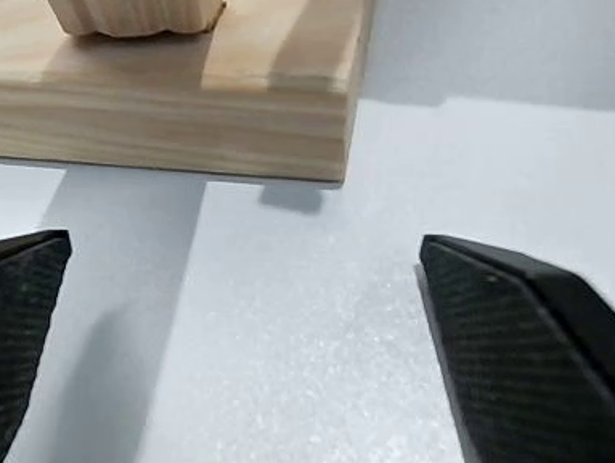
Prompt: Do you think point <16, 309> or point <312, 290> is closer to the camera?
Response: point <16, 309>

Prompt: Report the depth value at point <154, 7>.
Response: about 11.7 cm

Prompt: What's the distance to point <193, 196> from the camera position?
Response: about 12.8 cm

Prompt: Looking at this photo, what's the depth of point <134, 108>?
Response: about 11.8 cm

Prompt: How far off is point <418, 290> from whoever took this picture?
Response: about 11.0 cm

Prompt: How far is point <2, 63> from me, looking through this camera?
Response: about 11.9 cm

